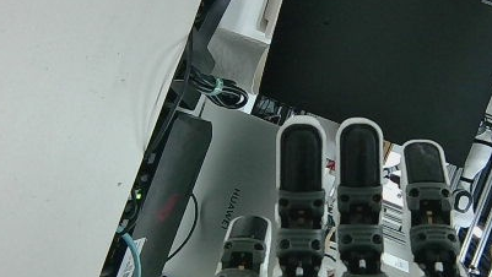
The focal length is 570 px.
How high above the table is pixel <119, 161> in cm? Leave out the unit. 0.0
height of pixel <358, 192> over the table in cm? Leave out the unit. 23.4
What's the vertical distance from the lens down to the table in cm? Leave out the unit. 24.0
